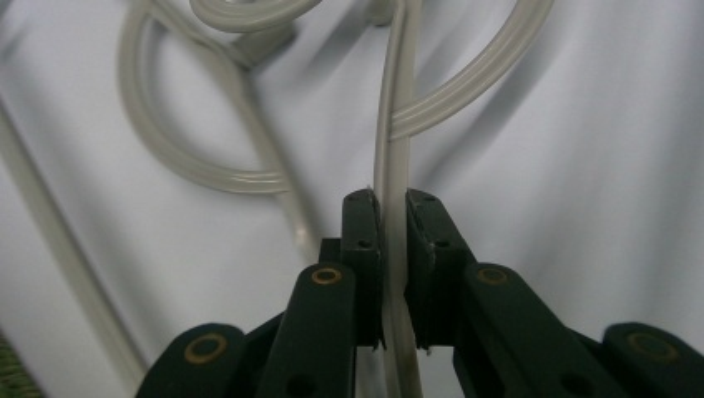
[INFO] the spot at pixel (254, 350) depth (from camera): 6.2 centimeters
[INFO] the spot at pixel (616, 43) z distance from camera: 12.6 centimeters
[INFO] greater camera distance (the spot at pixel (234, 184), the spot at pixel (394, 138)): the spot at pixel (234, 184)
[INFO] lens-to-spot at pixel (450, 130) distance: 13.6 centimeters
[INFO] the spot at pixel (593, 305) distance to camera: 11.8 centimeters
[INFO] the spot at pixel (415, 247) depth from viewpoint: 8.7 centimeters
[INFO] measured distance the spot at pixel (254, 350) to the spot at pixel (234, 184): 9.9 centimeters
